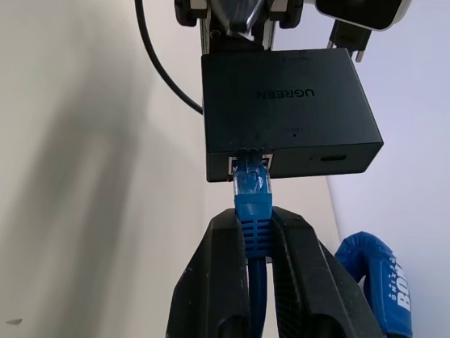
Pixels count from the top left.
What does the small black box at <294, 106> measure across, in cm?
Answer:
5.7cm
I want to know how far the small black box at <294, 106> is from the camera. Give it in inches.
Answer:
4.3in
